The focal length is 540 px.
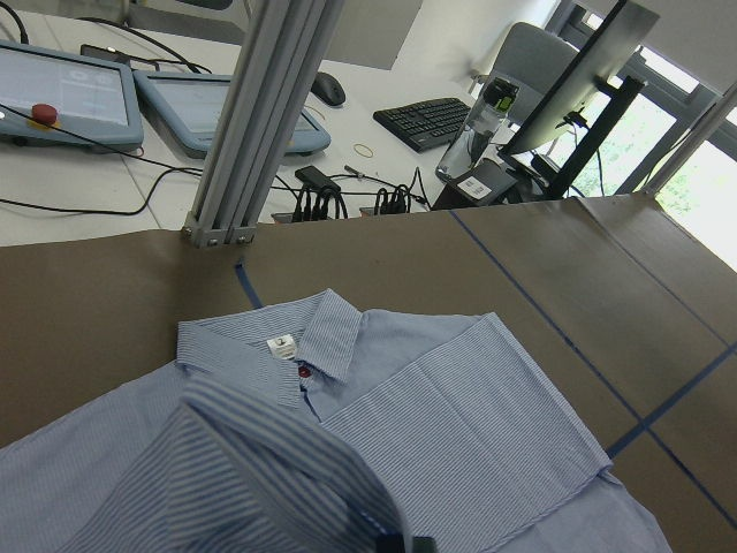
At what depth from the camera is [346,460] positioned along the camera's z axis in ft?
0.554

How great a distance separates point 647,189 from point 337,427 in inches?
49.72

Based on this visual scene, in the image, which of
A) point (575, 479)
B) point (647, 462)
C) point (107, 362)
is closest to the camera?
point (107, 362)

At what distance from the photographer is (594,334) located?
759 millimetres

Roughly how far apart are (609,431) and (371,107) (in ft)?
3.033

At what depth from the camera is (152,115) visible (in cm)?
85.4

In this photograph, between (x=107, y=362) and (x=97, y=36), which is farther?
(x=97, y=36)

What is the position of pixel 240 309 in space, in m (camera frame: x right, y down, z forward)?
(-0.122, 0.028, 0.506)

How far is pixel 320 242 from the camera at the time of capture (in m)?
0.636

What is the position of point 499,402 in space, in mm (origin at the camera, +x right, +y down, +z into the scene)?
(138, 131, 568)

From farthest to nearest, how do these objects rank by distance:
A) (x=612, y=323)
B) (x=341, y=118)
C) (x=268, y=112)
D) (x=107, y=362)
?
(x=341, y=118) > (x=612, y=323) > (x=268, y=112) > (x=107, y=362)

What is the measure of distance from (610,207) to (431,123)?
46.7cm

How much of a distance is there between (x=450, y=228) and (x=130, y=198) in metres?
0.447

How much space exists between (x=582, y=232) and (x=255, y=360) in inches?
29.85

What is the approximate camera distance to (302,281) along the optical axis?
22.52 inches

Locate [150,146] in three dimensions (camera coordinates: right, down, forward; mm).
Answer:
(-326, -198, 798)

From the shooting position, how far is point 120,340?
0.427 metres

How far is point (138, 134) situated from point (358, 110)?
59.7cm

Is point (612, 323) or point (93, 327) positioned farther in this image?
point (612, 323)

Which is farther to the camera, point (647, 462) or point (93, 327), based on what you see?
point (647, 462)

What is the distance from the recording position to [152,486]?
0.779 feet

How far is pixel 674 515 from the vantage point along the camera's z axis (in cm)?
56.1

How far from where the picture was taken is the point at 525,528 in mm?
455
